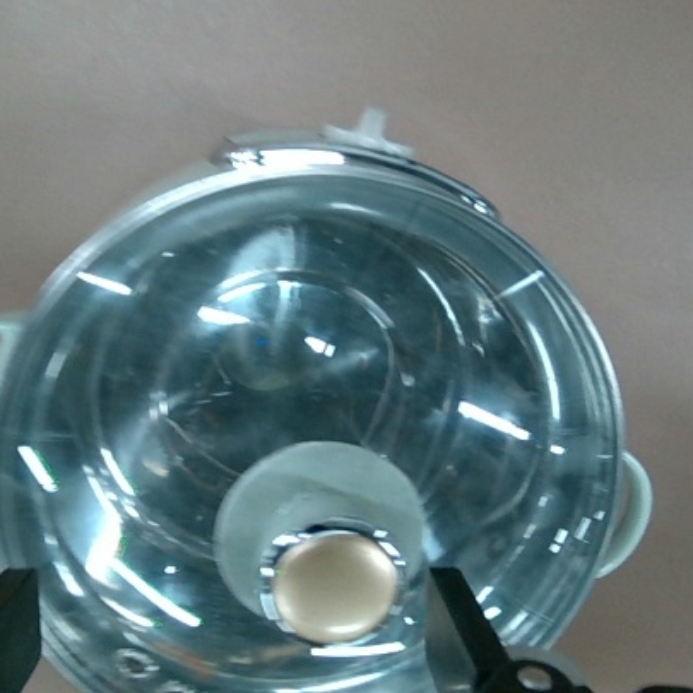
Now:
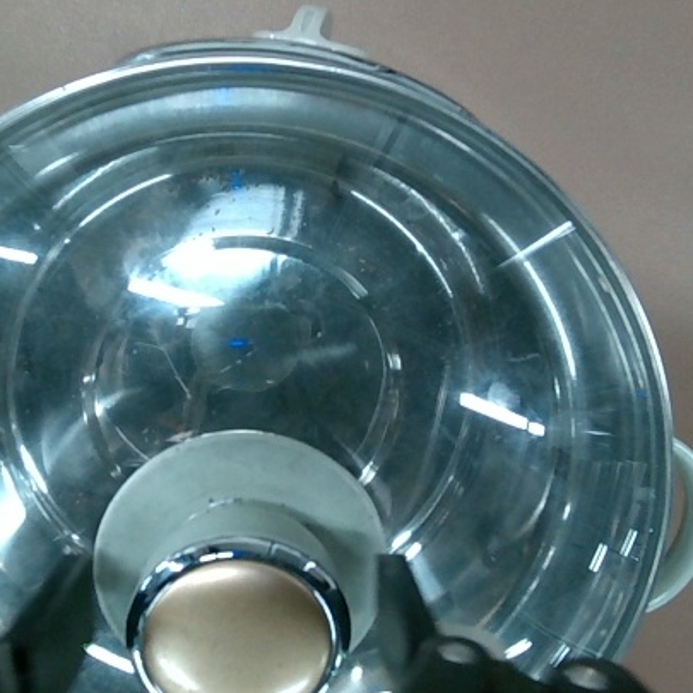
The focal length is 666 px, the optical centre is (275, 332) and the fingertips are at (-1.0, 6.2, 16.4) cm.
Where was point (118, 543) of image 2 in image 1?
[240, 519]
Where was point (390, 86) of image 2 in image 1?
[434, 189]
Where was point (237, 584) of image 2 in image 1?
[338, 549]
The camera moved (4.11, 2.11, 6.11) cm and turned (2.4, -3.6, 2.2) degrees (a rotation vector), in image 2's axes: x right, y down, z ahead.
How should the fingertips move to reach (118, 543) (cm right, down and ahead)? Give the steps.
Same point in image 1: (240, 519)
Lens distortion: small
Corrected for the turn = (240, 519) rotated by (-2.4, 3.6, -2.2) degrees = (290, 550)
Parallax in x = 290 - 118 = 172 px
Pixels from centre = 290 - 275 = 15 px
Depth = (focal length * move right - pixels from centre * move ahead) / parallax = (666 * 4.11 - 15 * 6.11) / 172 = (2737.26 - 91.65) / 172 = 2645.61 / 172 = 15.4 cm
Right of the camera = (x - centre x) * depth / focal length = (118 - 275) * 15.4 / 666 = -3.6 cm
Down from the camera = (y - centre y) * depth / focal length = (543 - 332) * 15.4 / 666 = 4.9 cm
Offset = (right, down, depth) - fingertips = (-3.6, 4.9, 15.4) - (-1.0, 6.2, 16.4) = (-2.6, -1.3, -1.0) cm
Is that point where the fingertips would close? maybe
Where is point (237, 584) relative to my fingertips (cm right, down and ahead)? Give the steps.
Same point in image 1: (338, 549)
Lens distortion: small
Corrected for the turn = (338, 549) rotated by (-2.4, 3.6, -2.2) degrees = (391, 579)
Parallax in x = 391 - 237 = 154 px
Pixels from centre = 391 - 275 = 116 px
Depth = (focal length * move right - pixels from centre * move ahead) / parallax = (666 * 4.11 - 116 * 6.11) / 154 = (2737.26 - 708.76) / 154 = 2028.5 / 154 = 13.2 cm
Right of the camera = (x - centre x) * depth / focal length = (237 - 275) * 13.2 / 666 = -0.8 cm
Down from the camera = (y - centre y) * depth / focal length = (584 - 332) * 13.2 / 666 = 5.0 cm
Offset = (right, down, depth) - fingertips = (-0.8, 5.0, 13.2) - (-1.0, 6.2, 16.4) = (0.2, -1.2, -3.2) cm
Is that point where the fingertips would close? maybe
